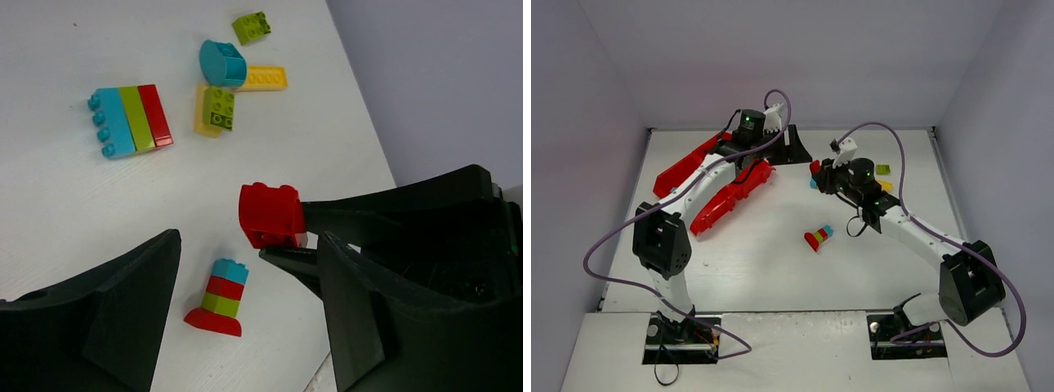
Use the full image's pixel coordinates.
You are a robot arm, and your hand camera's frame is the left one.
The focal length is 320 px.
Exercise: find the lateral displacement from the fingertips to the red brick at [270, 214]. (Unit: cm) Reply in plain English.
The lateral offset of the red brick at [270, 214] from the gripper fingertips is 1.2 cm to the right.
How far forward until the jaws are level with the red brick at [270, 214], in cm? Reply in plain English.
Projected onto the approach axis, the distance from the fingertips to the red brick at [270, 214] comes to 2.0 cm.
